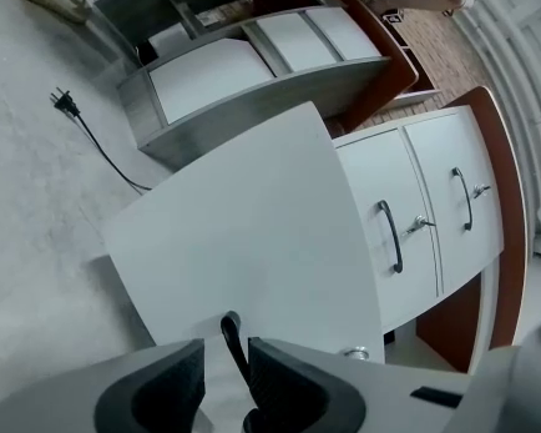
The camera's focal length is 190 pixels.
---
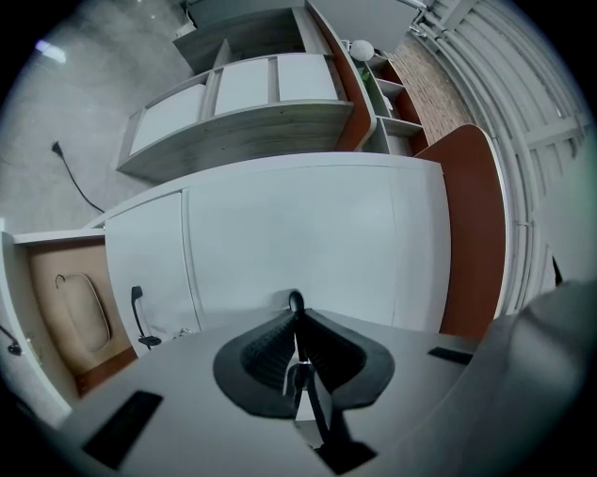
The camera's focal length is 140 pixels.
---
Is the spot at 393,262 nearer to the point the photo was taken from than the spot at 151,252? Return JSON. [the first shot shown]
{"answer": false}
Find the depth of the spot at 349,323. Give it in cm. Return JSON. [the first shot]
{"answer_cm": 10.1}
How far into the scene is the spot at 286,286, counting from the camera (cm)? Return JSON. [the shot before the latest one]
{"answer_cm": 10.3}
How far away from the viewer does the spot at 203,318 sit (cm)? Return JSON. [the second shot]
{"answer_cm": 10.9}
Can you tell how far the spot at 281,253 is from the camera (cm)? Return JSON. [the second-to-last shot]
{"answer_cm": 10.2}
